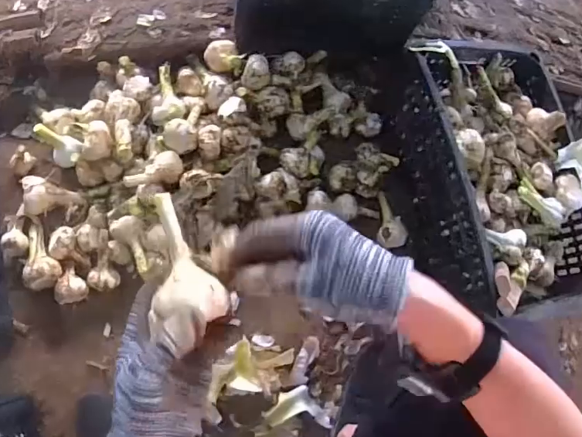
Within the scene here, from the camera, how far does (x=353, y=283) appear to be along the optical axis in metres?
0.302

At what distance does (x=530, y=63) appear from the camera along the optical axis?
2.793ft

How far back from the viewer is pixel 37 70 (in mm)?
809

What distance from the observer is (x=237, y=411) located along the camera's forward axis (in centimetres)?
73.4

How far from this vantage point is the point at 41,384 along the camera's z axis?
0.686 metres

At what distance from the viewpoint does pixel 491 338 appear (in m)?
0.313

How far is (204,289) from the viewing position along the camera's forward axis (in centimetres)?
31.6

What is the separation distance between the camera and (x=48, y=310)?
73.5cm
